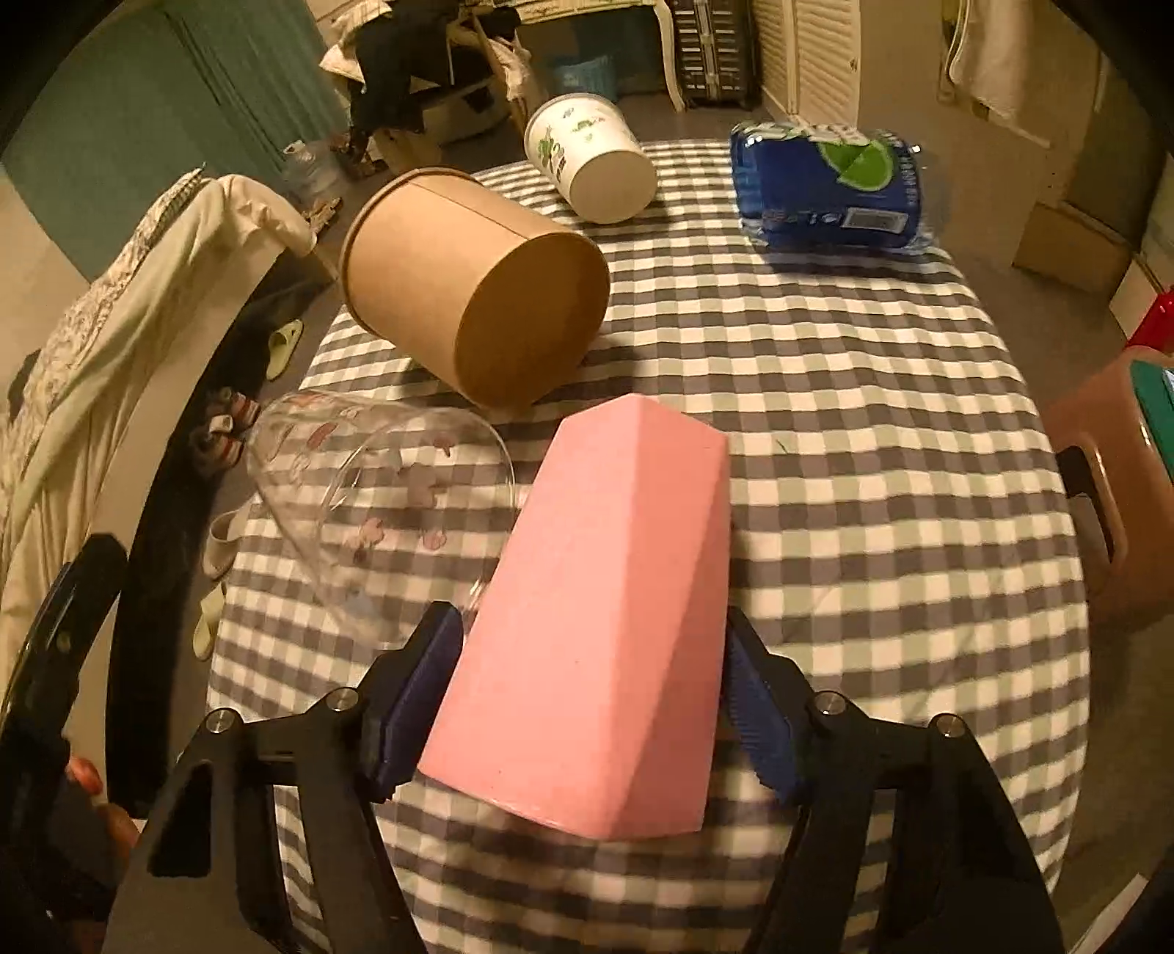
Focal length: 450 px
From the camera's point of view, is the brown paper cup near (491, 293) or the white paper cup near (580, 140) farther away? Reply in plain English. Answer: The farther one is the white paper cup.
